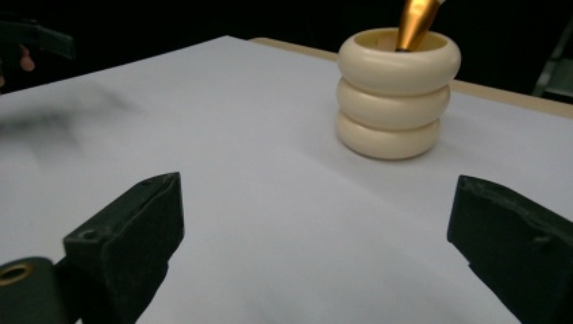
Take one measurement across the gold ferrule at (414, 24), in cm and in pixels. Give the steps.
True size: about 2.6 cm
Edges: (401, 20), (429, 29)
Apparent size = sqrt((429 - 401)^2 + (29 - 20)^2) = 29 px
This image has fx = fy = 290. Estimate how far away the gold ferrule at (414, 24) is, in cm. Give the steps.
Depth = focal length * true size / apparent size = 290 * 2.6 / 29 = 26.0 cm
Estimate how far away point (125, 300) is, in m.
0.063
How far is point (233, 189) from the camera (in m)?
0.257
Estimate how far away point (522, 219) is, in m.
0.067
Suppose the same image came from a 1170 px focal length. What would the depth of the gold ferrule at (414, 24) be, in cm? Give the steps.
Depth = focal length * true size / apparent size = 1170 * 2.6 / 29 = 104.9 cm
